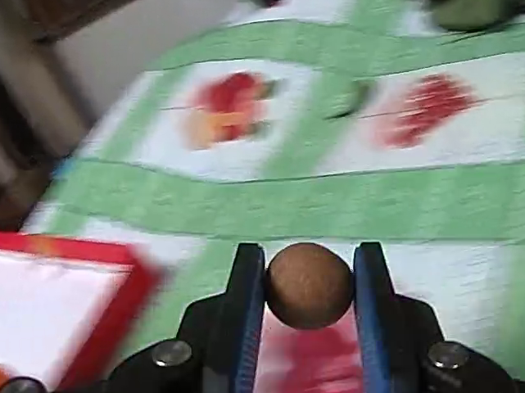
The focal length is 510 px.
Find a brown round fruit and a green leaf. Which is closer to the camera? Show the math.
Brown round fruit: pixel (308, 282), depth ~ 10.7 cm
Green leaf: pixel (481, 6), depth ~ 41.2 cm
Comparison: 10.7 < 41.2
Closer: brown round fruit
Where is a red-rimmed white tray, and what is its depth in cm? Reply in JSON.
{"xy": [48, 309], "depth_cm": 32.1}
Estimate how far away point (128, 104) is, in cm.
51.9
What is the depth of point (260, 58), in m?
0.475
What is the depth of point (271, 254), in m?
0.290
